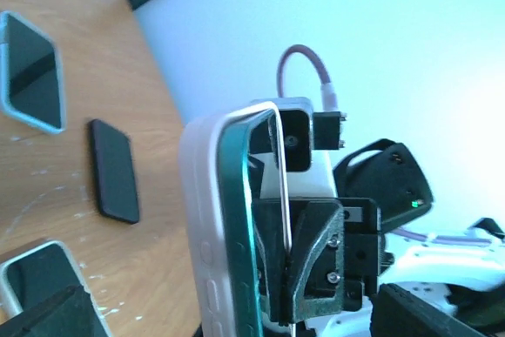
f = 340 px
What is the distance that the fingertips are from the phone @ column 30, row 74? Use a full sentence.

The distance separating the phone @ column 30, row 74 from the fingertips is 0.413 m.

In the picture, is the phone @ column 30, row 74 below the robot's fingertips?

No.

